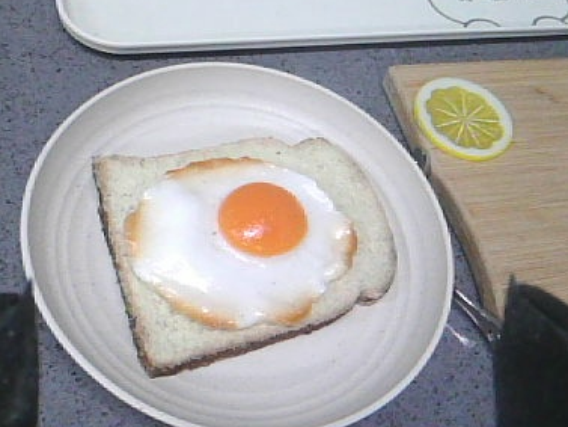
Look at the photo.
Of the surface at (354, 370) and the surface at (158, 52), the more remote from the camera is the surface at (158, 52).
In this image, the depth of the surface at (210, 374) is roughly 322 millimeters.
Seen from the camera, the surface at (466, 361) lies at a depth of 360 millimeters.
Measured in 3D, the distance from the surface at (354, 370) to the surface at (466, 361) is 60 millimeters.
